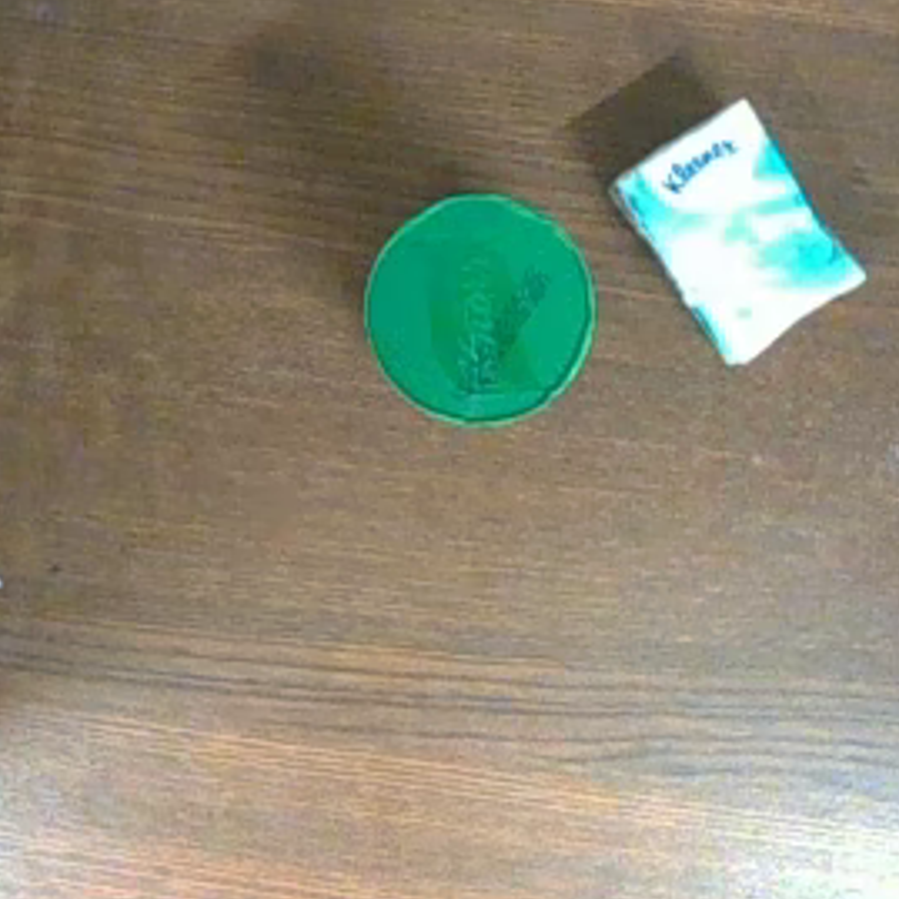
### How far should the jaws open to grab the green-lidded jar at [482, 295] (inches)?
2.5 in

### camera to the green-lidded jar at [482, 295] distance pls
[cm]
31.0 cm

